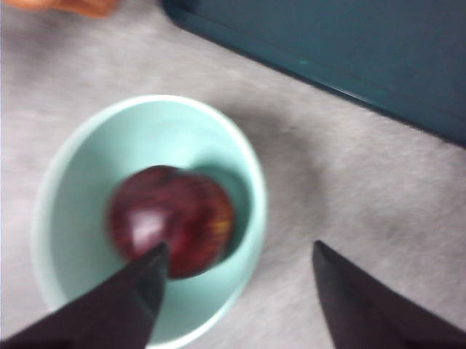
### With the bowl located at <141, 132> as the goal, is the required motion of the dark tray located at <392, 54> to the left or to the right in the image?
left

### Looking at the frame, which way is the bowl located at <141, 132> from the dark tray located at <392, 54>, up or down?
down

